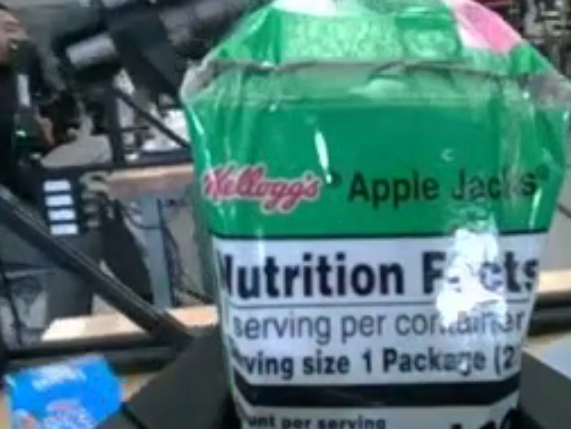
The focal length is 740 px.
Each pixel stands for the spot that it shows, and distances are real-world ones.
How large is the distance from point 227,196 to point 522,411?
3.8cm

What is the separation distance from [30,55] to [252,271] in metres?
2.365

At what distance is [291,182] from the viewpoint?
7.2 cm

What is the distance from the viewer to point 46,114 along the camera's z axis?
2.275 meters

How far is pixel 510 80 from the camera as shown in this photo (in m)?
0.073

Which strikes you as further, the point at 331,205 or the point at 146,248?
the point at 146,248

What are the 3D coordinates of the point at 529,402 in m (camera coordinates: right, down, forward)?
(0.026, 0.020, 0.077)

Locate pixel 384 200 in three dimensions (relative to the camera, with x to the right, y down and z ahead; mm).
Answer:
(10, -1, 71)

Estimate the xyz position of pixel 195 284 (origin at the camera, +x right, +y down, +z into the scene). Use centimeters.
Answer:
(-28.8, 22.6, 236.5)

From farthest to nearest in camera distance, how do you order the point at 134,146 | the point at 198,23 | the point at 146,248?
the point at 134,146 > the point at 146,248 > the point at 198,23

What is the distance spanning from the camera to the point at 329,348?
0.073 meters

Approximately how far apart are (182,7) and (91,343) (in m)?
0.537

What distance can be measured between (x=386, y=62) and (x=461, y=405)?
0.115 ft

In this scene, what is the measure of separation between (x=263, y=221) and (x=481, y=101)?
0.079ft

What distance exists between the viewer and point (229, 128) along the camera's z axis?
7.3 centimetres

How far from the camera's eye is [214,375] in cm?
8.3

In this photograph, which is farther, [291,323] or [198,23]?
[198,23]

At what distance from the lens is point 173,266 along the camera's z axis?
213.1 centimetres

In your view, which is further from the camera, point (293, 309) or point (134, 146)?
point (134, 146)

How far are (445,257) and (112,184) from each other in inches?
81.07

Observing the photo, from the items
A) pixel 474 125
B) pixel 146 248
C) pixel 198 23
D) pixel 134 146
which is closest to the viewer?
pixel 474 125

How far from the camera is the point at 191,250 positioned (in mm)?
2264

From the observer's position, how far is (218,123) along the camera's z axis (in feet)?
0.243
